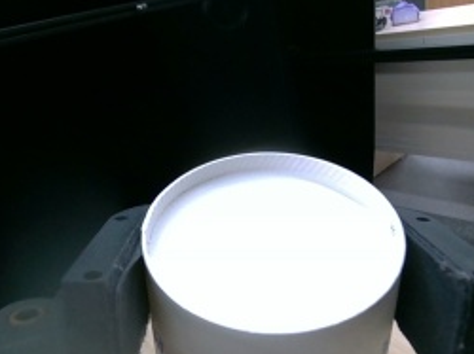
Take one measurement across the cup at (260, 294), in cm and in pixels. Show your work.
Real size ≈ 4.7 cm
Opposite edges: (150, 294), (397, 294)
Size in the image = 397 - 150 = 247 px
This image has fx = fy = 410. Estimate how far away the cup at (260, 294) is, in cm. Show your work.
Distance from the camera = focal length * real size / size in the image = 410 * 4.7 / 247 = 7.8 cm
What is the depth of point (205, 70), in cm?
105.9
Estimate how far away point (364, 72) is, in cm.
139.0
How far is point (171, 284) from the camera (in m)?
0.079
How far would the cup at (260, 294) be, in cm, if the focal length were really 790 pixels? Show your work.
Distance from the camera = focal length * real size / size in the image = 790 * 4.7 / 247 = 15.0 cm
